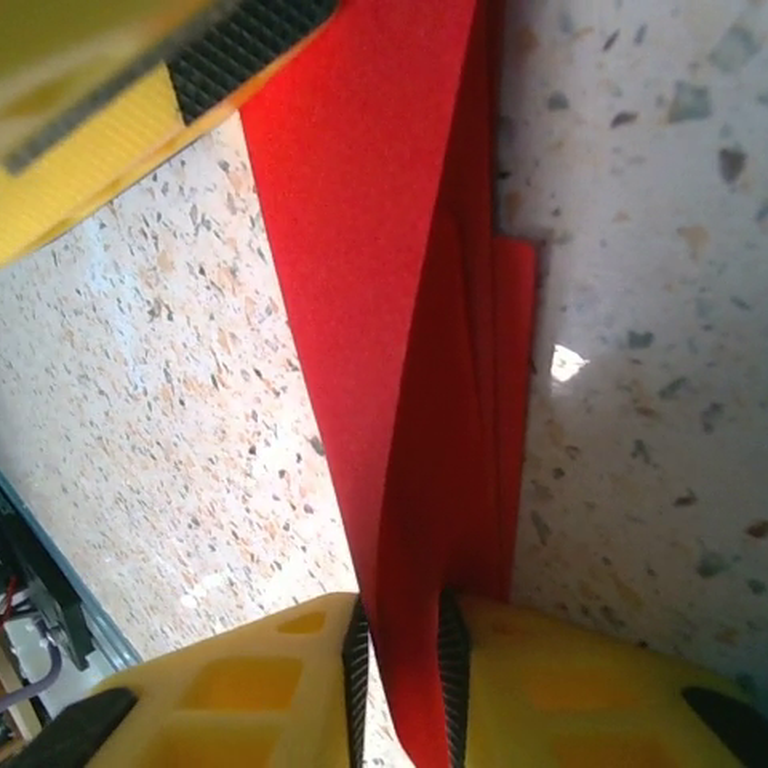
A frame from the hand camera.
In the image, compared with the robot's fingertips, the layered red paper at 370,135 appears higher.
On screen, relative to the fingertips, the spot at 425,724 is lower.
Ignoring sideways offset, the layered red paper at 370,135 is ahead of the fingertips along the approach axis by 0.005 m.
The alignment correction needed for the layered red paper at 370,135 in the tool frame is 0.004 m to the left and 0.067 m up.
